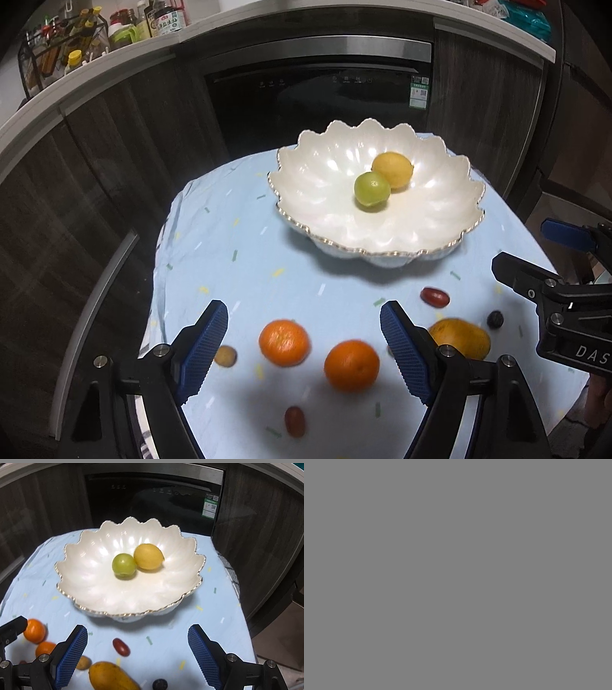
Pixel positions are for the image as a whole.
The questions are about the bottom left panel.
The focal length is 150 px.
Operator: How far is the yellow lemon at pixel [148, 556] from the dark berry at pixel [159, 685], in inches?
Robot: 8.7 inches
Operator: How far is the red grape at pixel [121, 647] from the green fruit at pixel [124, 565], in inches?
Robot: 5.9 inches
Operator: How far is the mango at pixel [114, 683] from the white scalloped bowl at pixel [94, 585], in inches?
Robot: 7.7 inches
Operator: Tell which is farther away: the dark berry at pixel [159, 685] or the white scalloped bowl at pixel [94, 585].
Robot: The white scalloped bowl
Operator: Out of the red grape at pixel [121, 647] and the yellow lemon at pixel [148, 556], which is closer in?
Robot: The red grape
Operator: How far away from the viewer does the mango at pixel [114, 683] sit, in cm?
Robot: 16.1 centimeters
